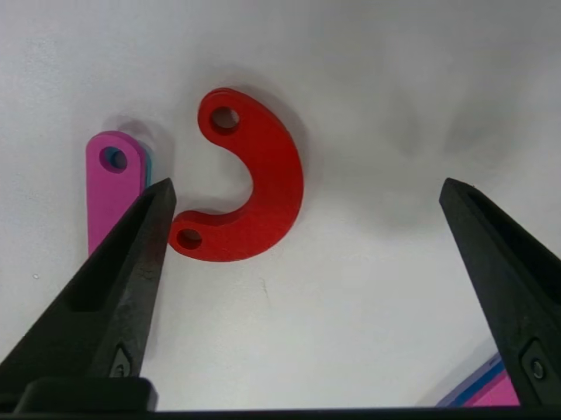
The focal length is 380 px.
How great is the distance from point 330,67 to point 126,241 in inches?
3.17

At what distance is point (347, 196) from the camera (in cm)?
14.1

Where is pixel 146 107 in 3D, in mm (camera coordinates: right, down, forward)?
(-46, -36, 130)

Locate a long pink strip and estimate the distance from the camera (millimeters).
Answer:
(108, 186), 134 millimeters

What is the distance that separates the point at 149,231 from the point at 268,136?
5.1 cm

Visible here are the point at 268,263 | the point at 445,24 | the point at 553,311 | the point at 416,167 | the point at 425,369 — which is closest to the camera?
the point at 553,311

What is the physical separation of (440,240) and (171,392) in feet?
0.53

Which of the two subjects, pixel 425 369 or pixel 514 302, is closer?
pixel 514 302

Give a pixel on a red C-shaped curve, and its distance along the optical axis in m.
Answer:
(257, 181), 0.136 m

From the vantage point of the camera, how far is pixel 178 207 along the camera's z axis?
0.486 ft

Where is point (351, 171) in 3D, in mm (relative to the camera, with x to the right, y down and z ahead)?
(26, -14, 136)

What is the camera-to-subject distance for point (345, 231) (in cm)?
14.8

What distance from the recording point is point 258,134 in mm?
127

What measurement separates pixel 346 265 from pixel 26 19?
0.14 metres

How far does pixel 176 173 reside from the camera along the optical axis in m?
0.14

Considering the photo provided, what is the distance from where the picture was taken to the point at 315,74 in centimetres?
12.1

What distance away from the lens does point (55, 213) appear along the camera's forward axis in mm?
154

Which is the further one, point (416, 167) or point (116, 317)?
point (416, 167)

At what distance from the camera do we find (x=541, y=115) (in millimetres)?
122
